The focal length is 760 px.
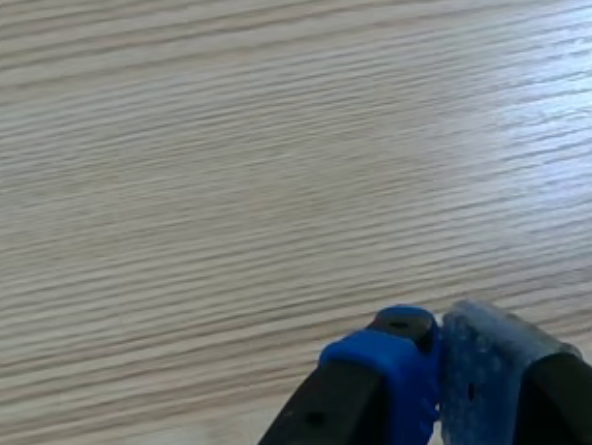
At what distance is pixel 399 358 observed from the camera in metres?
0.105

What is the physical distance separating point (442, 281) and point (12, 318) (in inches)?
3.81

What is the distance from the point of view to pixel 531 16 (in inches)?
7.56

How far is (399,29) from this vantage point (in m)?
0.194

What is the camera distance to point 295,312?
0.171 meters

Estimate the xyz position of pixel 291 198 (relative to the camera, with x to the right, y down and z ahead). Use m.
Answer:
(-0.001, -0.005, 0.181)

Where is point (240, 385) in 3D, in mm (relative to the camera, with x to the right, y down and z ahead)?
(-12, 36, 166)

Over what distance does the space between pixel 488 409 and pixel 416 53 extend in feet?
0.355

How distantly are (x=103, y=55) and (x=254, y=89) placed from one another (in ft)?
0.128

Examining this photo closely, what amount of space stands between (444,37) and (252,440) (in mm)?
108

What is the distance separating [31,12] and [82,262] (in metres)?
0.069

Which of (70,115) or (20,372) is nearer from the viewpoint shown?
(20,372)

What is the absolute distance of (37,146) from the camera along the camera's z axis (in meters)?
0.192

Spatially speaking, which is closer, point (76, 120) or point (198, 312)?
point (198, 312)

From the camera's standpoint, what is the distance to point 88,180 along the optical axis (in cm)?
18.7

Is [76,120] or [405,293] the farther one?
[76,120]

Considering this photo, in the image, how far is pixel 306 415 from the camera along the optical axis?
0.090 meters

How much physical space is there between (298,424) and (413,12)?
13.5cm

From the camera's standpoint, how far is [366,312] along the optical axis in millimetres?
169

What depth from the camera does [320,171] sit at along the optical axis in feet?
0.599

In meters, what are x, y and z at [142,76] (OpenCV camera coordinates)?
(-0.037, -0.035, 0.196)
